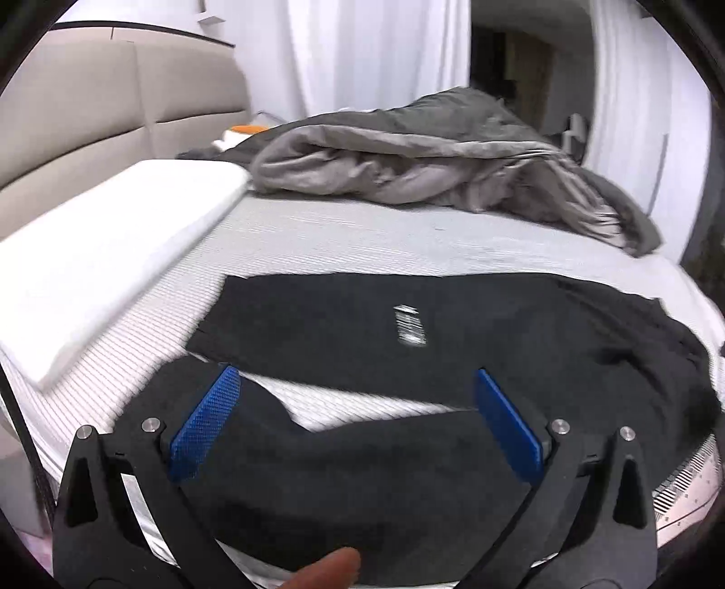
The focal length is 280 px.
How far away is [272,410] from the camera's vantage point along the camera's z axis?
233 millimetres

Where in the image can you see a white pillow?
[100, 263]

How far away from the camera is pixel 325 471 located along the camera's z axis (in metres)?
0.178

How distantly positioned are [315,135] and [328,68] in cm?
164.7

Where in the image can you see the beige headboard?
(91, 113)

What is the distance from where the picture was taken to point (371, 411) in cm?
25.2

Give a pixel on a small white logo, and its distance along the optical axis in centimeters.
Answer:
[410,326], 36.3 centimeters

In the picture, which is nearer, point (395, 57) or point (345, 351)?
point (345, 351)

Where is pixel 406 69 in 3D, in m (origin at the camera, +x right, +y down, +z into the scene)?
(0.375, -1.678, 1.649)

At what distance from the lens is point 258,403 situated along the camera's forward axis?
9.28 inches

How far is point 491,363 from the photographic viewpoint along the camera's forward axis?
316 millimetres

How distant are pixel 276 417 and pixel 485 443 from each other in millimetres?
191

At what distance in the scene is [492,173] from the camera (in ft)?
2.341

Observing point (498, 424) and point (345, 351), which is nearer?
point (498, 424)

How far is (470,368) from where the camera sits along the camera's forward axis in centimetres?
30.7

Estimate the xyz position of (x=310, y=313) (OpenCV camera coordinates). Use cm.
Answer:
(-6.2, 3.4, 36.8)

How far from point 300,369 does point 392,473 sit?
149 millimetres

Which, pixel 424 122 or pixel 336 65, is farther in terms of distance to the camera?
pixel 336 65

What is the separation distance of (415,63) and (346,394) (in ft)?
7.581

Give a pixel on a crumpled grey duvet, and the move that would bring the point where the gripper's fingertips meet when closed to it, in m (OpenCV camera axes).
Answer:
(431,172), offset (0.201, -0.348, 0.571)

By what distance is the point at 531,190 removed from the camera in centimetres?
73.8

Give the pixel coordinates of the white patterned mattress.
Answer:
(363, 236)
